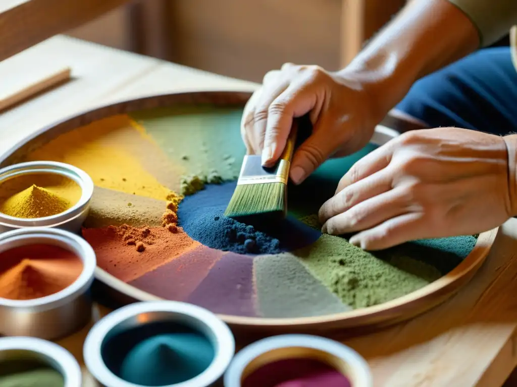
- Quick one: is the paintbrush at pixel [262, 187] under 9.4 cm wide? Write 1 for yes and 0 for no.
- 1
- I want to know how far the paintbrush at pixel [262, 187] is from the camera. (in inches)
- 28.6 in
